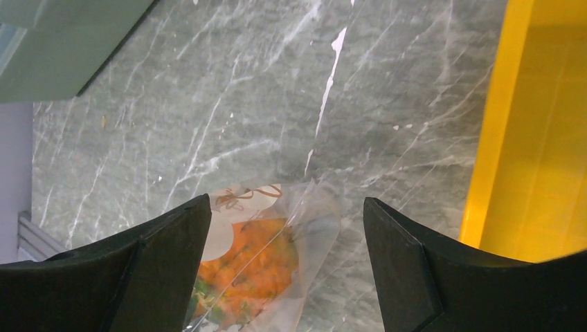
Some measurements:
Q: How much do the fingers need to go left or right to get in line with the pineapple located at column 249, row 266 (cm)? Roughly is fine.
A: 3 centimeters left.
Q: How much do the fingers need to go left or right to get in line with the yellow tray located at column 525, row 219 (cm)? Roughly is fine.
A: 18 centimeters right.
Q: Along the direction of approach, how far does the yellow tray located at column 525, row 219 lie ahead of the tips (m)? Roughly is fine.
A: Approximately 0.03 meters.
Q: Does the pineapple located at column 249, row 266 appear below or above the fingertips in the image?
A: Below.
